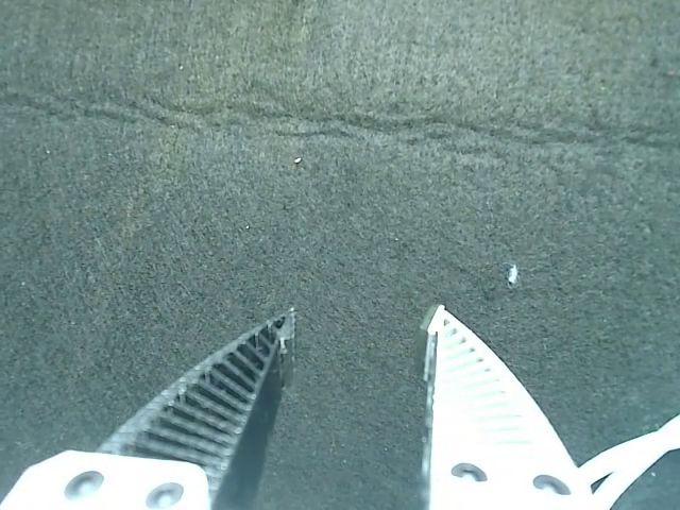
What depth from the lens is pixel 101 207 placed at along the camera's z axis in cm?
20.2

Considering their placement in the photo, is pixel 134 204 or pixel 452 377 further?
pixel 134 204

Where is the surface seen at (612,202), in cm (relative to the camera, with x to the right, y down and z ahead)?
(9.7, -1.5, 16.7)

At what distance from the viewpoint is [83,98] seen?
21.0 centimetres

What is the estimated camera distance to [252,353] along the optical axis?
0.107 metres

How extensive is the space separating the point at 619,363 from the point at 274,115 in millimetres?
153

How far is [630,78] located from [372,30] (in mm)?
95

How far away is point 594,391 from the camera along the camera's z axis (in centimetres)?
16.0

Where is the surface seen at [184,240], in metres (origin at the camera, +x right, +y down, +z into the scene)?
(-0.058, -0.003, 0.193)

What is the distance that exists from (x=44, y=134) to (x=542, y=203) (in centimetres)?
20.6

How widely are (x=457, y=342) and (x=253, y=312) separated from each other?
0.094 meters

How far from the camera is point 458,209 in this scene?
17.5cm

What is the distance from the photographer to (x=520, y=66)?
17.8 centimetres

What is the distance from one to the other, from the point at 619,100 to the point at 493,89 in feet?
0.141

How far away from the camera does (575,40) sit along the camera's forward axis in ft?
0.576

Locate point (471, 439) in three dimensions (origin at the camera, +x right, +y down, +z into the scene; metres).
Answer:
(0.024, 0.033, 0.084)

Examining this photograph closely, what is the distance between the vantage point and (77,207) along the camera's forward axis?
0.669ft

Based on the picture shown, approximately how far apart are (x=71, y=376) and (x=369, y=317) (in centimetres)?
12.2

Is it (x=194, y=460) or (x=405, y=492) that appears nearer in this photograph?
(x=194, y=460)

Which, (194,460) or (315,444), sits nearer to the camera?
(194,460)

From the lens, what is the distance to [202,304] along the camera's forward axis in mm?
188
